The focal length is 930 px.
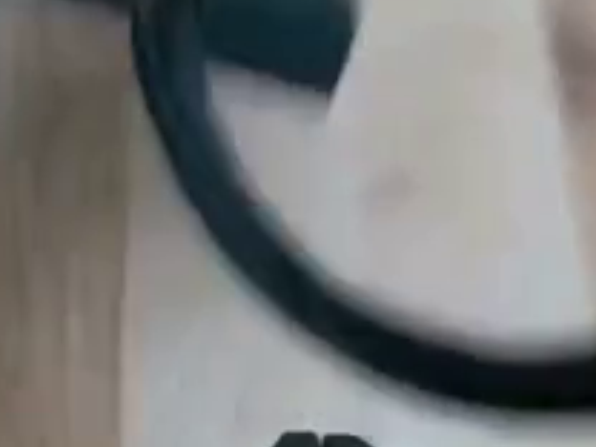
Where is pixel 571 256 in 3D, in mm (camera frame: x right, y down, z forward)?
(53, 7, 187)

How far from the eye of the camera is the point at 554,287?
182mm

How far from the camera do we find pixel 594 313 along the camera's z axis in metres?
0.182

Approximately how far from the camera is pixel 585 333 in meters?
0.179

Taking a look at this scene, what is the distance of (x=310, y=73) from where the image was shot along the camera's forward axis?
144 millimetres

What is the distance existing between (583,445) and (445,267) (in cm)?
4.1

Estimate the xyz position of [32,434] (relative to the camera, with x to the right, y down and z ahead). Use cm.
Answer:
(-4.3, 3.4, 14.6)

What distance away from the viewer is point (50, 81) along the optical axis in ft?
0.580

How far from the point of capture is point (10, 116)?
0.172 m

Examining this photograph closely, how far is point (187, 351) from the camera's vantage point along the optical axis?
0.521 feet

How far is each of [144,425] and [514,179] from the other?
0.295 ft

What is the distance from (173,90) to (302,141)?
0.056 m

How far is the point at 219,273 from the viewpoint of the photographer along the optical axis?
167 millimetres

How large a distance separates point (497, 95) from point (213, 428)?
95 mm

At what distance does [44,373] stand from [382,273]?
64mm

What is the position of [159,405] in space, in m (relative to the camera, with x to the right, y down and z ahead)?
(-0.023, 0.030, 0.153)

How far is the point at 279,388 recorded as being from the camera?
0.160 meters
